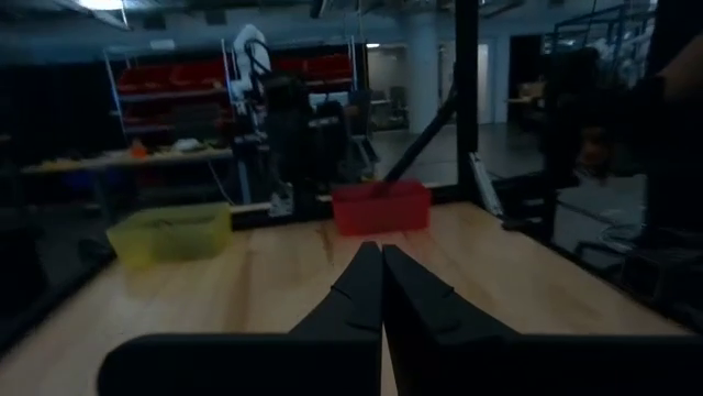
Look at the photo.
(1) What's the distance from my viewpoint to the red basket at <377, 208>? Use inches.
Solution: It's 25.4 in away.
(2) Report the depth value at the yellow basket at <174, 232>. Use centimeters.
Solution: It's about 59.6 cm away.
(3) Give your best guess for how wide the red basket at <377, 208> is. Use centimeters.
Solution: The red basket at <377, 208>: about 17.5 cm.
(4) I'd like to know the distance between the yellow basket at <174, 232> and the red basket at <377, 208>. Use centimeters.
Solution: Around 35.0 cm.
